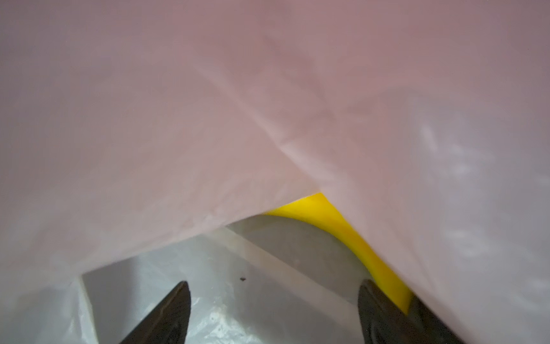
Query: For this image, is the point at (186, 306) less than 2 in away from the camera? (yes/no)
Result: no
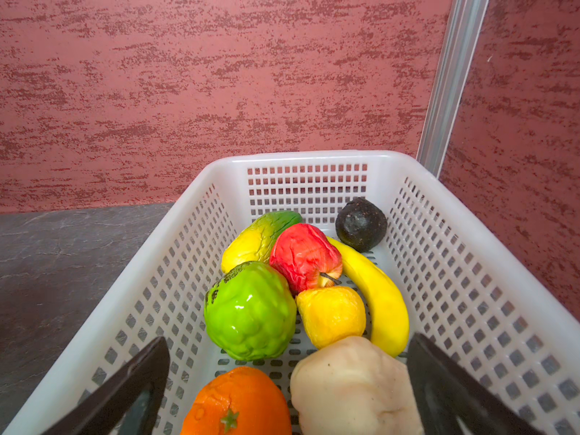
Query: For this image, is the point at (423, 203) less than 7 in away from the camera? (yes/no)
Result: no
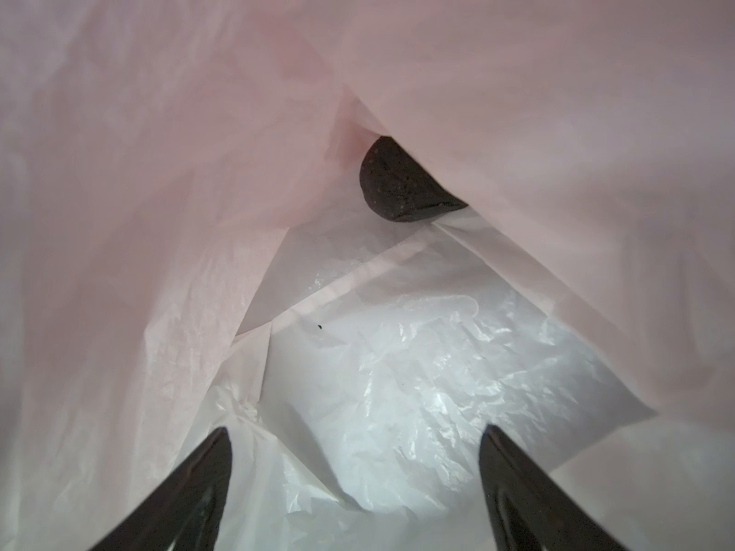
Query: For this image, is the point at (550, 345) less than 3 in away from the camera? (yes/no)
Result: no
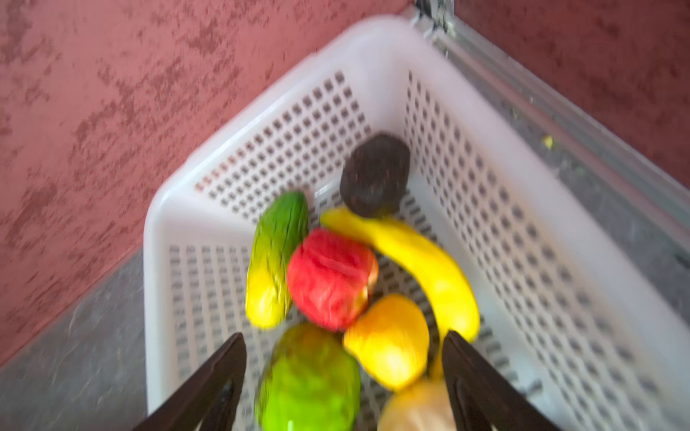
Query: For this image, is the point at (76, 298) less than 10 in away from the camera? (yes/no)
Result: no
